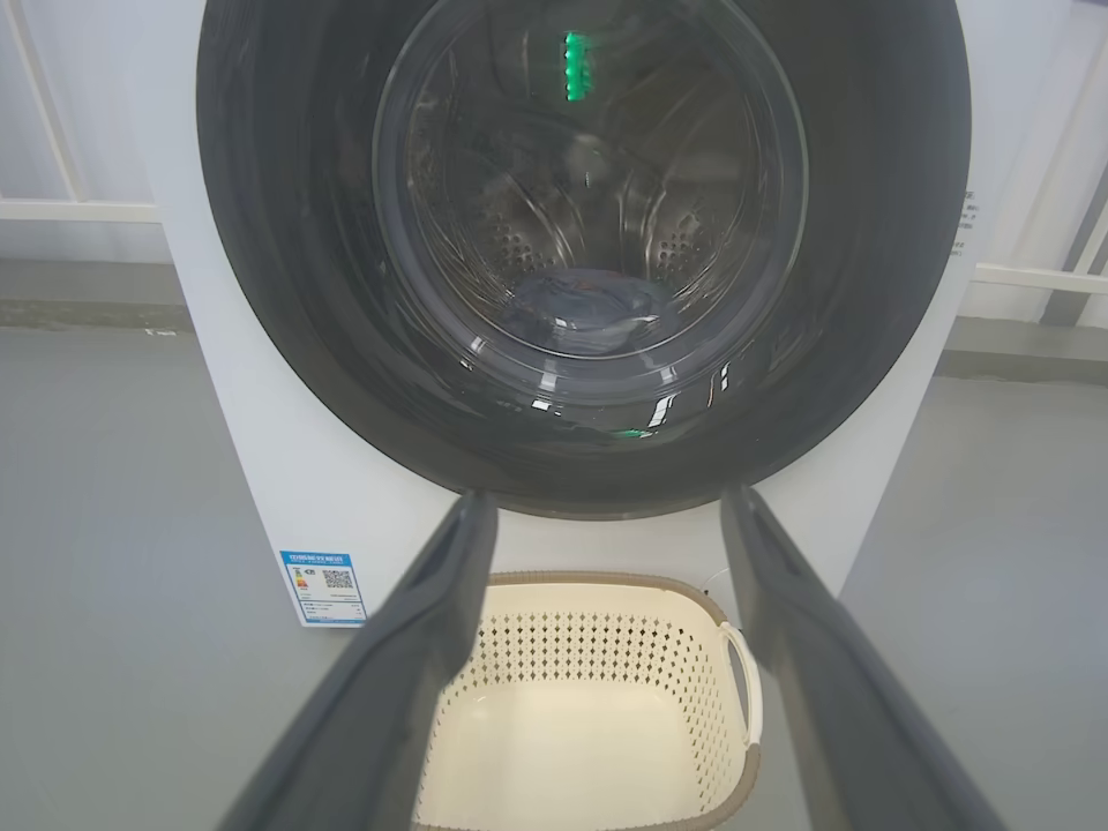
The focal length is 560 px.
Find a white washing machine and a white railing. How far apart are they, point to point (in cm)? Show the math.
White washing machine: pixel (427, 188), depth: about 38.6 cm
White railing: pixel (74, 209), depth: about 101.4 cm
Difference across the image: about 94.6 cm
Depth difference = 101.4 - 38.6 = 62.8 cm
Total distance = sqrt(difference across the image^2 + depth difference^2) = sqrt(94.6^2 + 62.8^2) = 113.5 cm
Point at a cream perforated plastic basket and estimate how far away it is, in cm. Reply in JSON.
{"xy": [592, 734], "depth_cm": 52.3}
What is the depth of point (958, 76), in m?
0.307
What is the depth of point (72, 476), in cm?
71.7
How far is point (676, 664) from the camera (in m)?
0.536
